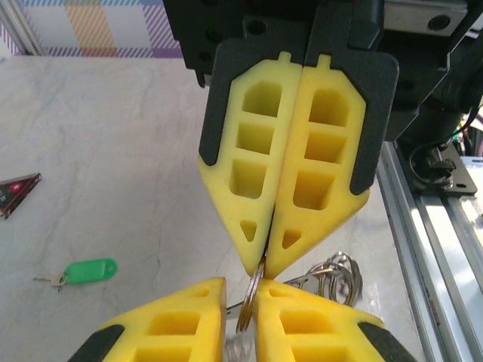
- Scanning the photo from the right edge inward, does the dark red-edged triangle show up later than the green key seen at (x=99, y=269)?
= yes
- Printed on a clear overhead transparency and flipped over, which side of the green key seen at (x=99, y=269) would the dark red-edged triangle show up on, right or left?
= right
